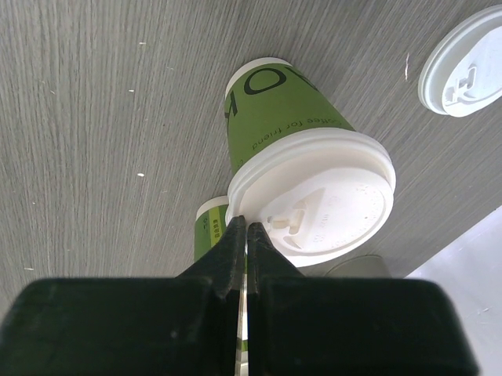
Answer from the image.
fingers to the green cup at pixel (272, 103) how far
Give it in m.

~0.065 m

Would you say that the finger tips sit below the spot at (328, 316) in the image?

no

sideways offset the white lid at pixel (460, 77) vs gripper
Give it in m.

right 0.169 m

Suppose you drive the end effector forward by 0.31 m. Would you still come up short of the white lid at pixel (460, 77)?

no

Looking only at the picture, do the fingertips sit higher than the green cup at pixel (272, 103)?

no

